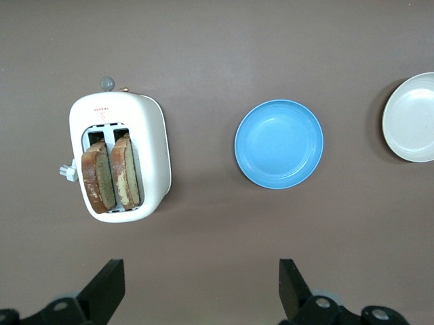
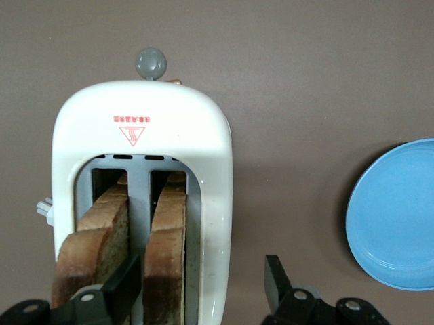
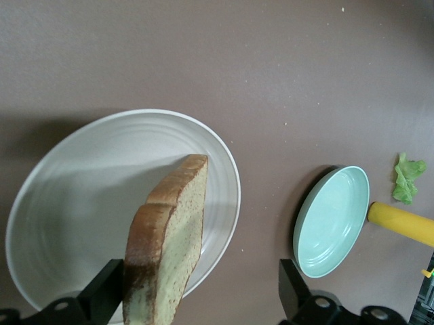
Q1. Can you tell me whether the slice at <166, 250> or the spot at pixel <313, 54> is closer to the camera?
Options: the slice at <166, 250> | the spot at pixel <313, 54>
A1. the slice at <166, 250>

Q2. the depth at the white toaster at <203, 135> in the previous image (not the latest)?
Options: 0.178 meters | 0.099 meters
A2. 0.178 meters

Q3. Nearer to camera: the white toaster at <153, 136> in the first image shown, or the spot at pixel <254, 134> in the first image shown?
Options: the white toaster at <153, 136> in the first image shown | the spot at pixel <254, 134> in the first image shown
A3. the white toaster at <153, 136> in the first image shown

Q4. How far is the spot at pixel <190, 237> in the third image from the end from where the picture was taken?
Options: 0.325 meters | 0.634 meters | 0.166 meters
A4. 0.634 meters

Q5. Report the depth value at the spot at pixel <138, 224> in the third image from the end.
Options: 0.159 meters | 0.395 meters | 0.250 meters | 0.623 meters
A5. 0.623 meters

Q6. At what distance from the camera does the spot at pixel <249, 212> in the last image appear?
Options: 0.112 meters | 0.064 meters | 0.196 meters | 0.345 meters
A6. 0.345 meters

